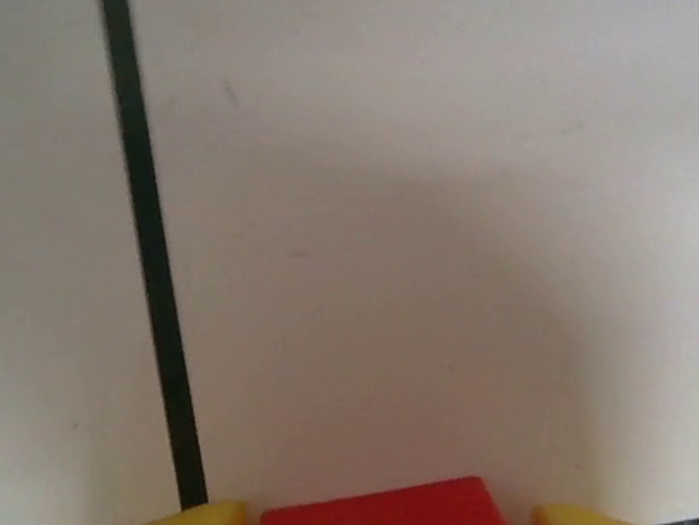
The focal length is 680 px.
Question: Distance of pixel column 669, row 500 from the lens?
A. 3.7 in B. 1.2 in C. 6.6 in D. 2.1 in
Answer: A

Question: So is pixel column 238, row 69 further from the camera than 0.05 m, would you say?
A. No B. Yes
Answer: B

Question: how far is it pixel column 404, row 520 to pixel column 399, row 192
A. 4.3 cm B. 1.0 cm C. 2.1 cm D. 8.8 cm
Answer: A

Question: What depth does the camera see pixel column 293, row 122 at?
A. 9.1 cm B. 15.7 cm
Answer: A

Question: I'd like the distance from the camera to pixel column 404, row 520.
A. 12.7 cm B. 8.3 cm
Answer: B

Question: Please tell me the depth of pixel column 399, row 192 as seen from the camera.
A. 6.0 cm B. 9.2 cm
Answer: B

